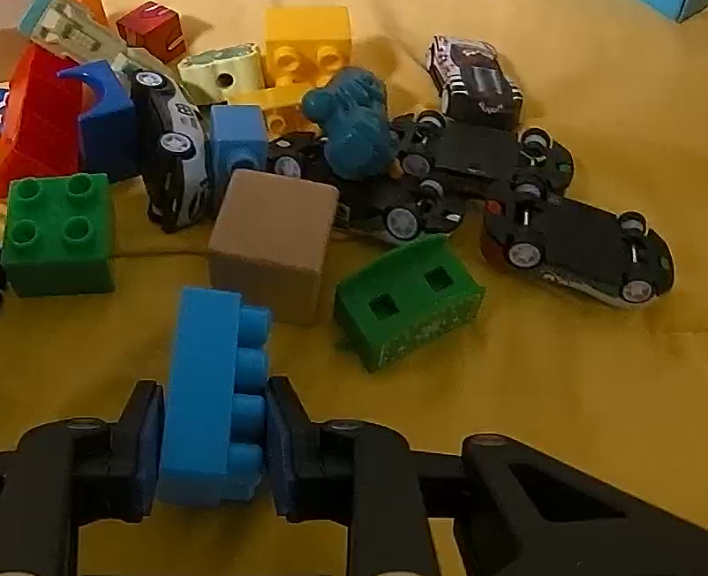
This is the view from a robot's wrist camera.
Depth reading at the spot at pixel [10, 525] (centimetres)? Tell me briefly. Answer: Depth: 6.3cm.
Which object has the greater depth, the spot at pixel [83, 40] or the spot at pixel [96, 304]? Answer in a sentence. Answer: The spot at pixel [83, 40] is deeper.
The spot at pixel [10, 525] and the spot at pixel [244, 94]: distance (centimetres)? Tell me briefly. Answer: approx 17.6cm
If I'm looking through this camera, how far away is the spot at pixel [619, 521] (centimetres)? Tell me briefly. Answer: Depth: 7.1cm.
From this vantage point, how far off is the spot at pixel [101, 64] (centimetres)? Answer in a sentence. Answer: The spot at pixel [101, 64] sits about 19.3cm away.
I'd like the distance from the camera to the spot at pixel [233, 253]. Answer in centimetres. Tell me briefly. Answer: 15.3cm, roughly.
What's the distance between the spot at pixel [83, 40] and the spot at pixel [96, 304] (centimetres)? Tell me briefly. Answer: About 9.7cm.
Report the depth value at the spot at pixel [244, 94]. Answer in centimetres. Answer in a sentence. Answer: It's about 21.2cm away.
